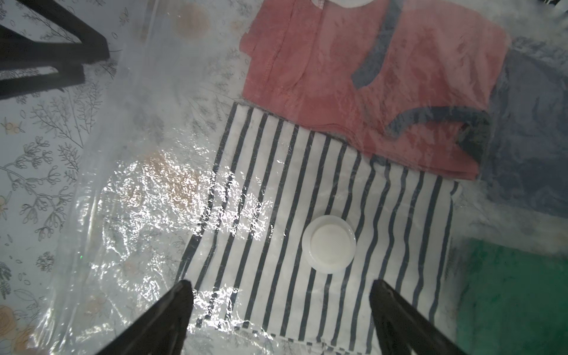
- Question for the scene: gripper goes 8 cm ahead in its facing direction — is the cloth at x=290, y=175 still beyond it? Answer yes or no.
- yes
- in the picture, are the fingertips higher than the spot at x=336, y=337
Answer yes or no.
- yes
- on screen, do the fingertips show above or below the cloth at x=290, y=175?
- below
